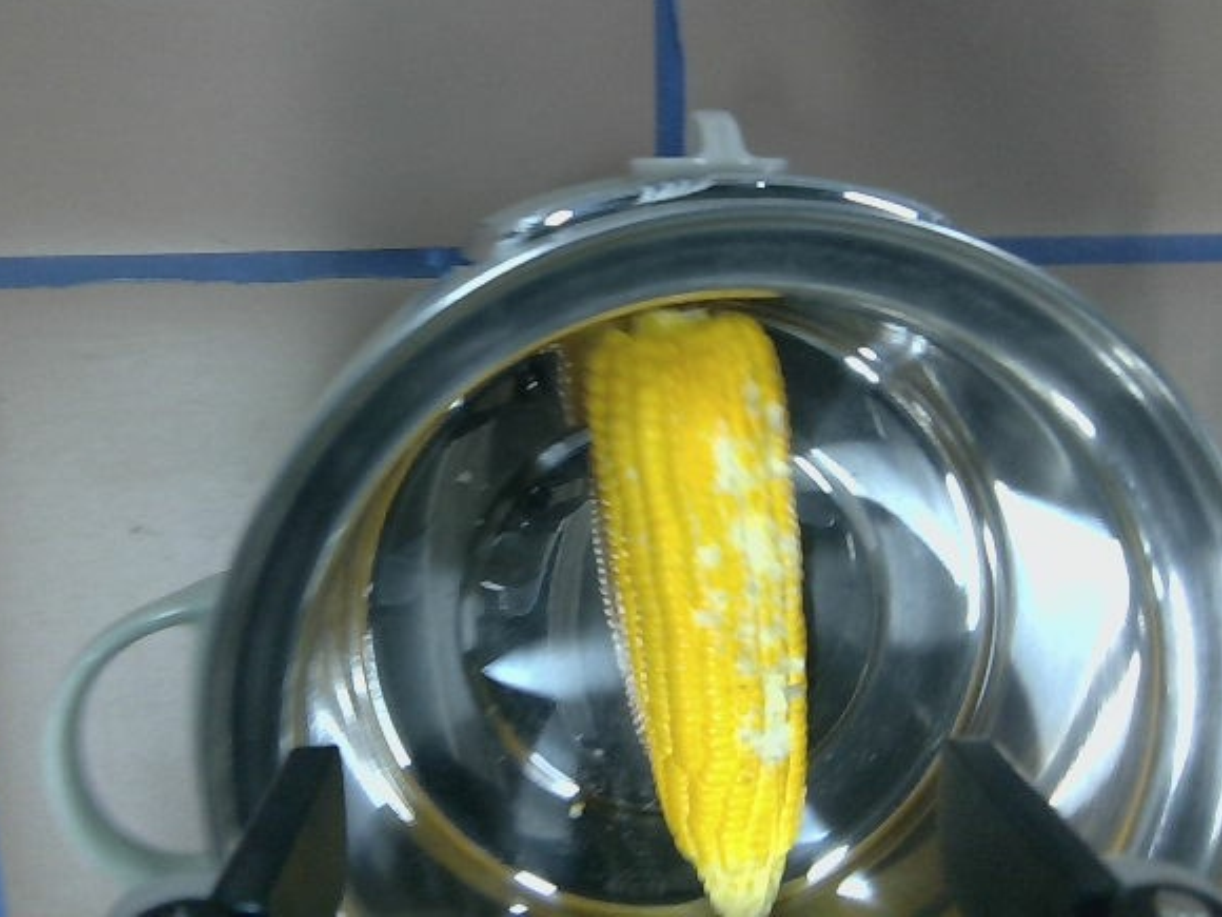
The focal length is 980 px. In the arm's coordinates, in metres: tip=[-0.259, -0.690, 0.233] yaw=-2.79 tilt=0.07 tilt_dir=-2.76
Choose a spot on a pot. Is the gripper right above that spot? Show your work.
Pot: pixel (456, 641)
Where the gripper would land: (571, 551)
Gap right in the picture ≈ -0.037 m
Gap up in the picture ≈ -0.028 m
Picture right, in the arm's axes = (cos(yaw), sin(yaw)) = (cos(-2.79), sin(-2.79)) = (-0.939, -0.344)
Picture up, in the arm's axes = (-sin(yaw), cos(yaw)) = (0.344, -0.939)
Move = gap right × picture right + gap up × picture up = -0.037 × (-0.939, -0.344) + (-0.028) × (0.344, -0.939) = (0.025, 0.039) m
Target = tip + move = (-0.259, -0.690) + (0.025, 0.039) = (-0.234, -0.651) m
Distance to move = √(0.025² + 0.039²) = 0.046 m
Lined up (within 0.02 m)? 0.046 ≥ 0.02, so no
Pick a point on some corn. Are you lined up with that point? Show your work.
Corn: pixel (681, 384)
Where the gripper would land: (571, 551)
Gap right in the picture ≈ 0.025 m
Gap up in the picture ≈ 0.055 m
Picture right, in the arm's axes = (cos(yaw), sin(yaw)) = (cos(-2.79), sin(-2.79)) = (-0.939, -0.344)
Picture up, in the arm's axes = (-sin(yaw), cos(yaw)) = (0.344, -0.939)
Move = gap right × picture right + gap up × picture up = 0.025 × (-0.939, -0.344) + 0.055 × (0.344, -0.939) = (-0.005, -0.060) m
Target = tip + move = (-0.259, -0.690) + (-0.005, -0.060) = (-0.264, -0.750) m
Distance to move = √((-0.005)² + (-0.060)²) = 0.060 m
Lined up (within 0.02 m)? 0.060 ≥ 0.02, so no
